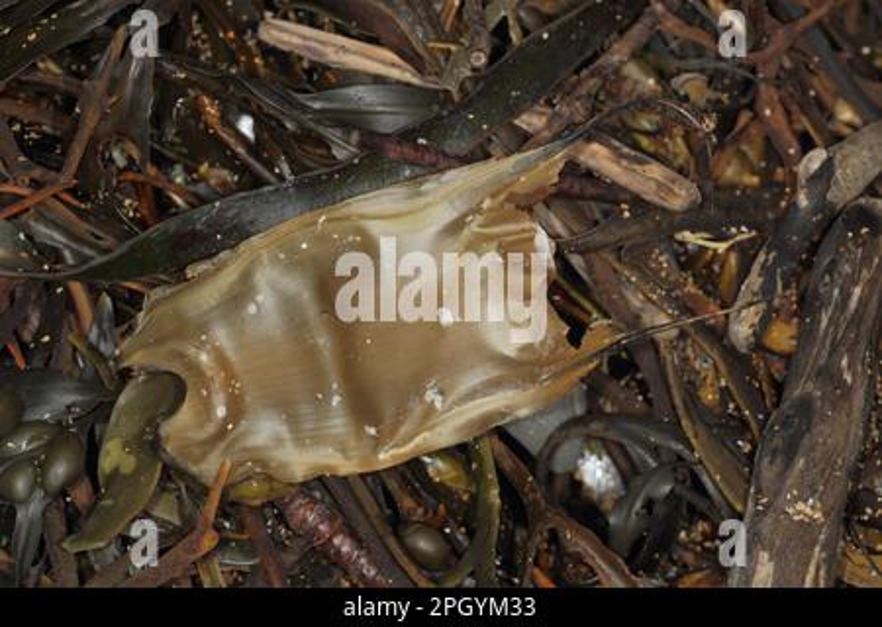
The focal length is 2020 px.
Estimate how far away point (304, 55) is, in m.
0.387
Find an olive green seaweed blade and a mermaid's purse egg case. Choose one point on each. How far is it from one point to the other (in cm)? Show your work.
Olive green seaweed blade: pixel (128, 459), depth ~ 36.1 cm
Mermaid's purse egg case: pixel (365, 330), depth ~ 36.0 cm
Gap in the image plane ~ 4.8 cm
Depth gap = 36.1 - 36.0 = 0.1 cm
Straight-line distance = sqrt(gap in the image plane**2 + depth gap**2) = sqrt(4.8**2 + 0.1**2) = 4.8 cm
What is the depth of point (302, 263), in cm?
36.1
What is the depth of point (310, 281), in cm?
36.0
